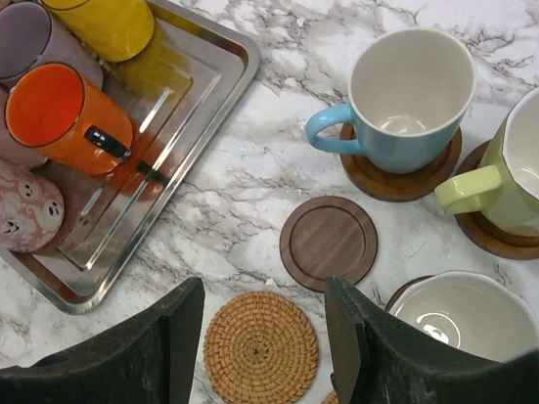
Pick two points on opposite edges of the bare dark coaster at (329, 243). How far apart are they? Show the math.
True size ≈ 8.9 cm
Opposite edges: (280, 254), (375, 231)
Size in pixels = √((375 − 280)² + (254 − 231)²) = 98 px
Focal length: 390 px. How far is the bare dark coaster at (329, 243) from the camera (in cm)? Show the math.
Distance from the camera = focal length × true size ÷ size in pixels = 390 × 8.9 ÷ 98 = 35.4 cm
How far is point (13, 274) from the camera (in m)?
0.430
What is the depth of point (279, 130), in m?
0.394
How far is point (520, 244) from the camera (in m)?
0.312
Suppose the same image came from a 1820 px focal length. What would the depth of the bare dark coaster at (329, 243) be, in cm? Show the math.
Distance from the camera = focal length × true size ÷ size in pixels = 1820 × 8.9 ÷ 98 = 165.3 cm
